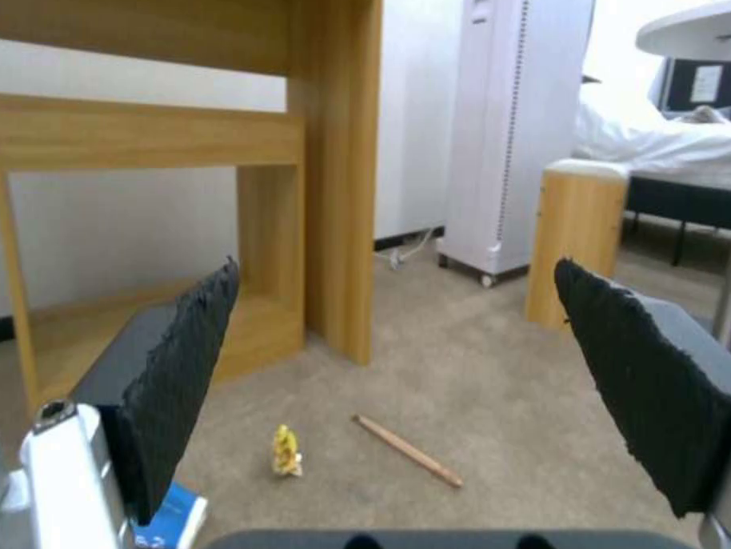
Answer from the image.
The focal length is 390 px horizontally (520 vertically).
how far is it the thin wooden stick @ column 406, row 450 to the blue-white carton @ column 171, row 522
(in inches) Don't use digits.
Sixteen inches
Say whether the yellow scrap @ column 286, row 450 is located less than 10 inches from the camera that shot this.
No
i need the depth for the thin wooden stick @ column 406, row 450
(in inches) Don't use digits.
Thirty inches
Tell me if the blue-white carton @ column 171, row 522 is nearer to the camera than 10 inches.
No
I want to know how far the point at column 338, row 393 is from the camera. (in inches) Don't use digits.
Thirty-six inches
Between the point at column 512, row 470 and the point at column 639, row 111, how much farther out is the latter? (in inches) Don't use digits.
Fifty-four inches
